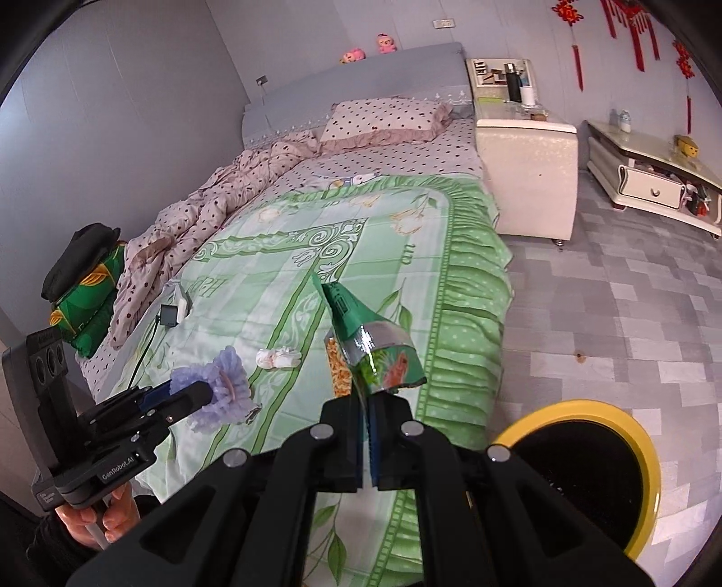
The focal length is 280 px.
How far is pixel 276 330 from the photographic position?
0.544m

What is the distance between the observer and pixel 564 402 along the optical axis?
0.797 ft

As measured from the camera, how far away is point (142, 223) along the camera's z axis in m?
1.453

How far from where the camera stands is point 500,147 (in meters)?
0.894

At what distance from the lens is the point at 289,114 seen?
5.978ft

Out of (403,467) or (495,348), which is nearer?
(403,467)

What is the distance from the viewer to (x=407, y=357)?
112 mm

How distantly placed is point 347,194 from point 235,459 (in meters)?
0.947

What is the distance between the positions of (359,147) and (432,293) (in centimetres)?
140.4

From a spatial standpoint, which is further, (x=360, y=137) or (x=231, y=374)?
(x=360, y=137)

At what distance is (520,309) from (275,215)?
0.987m

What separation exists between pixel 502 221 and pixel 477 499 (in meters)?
1.337

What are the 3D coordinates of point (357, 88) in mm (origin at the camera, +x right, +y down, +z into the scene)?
(-23, -1576, 1541)

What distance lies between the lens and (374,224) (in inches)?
26.29

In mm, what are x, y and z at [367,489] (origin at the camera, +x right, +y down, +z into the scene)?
(8, 212, 274)

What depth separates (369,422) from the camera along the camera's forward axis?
0.091 metres

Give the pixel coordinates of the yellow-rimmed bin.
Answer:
[632, 434]

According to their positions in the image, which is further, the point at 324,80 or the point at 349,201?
the point at 324,80

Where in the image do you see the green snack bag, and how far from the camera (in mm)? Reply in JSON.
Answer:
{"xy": [375, 348], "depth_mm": 109}
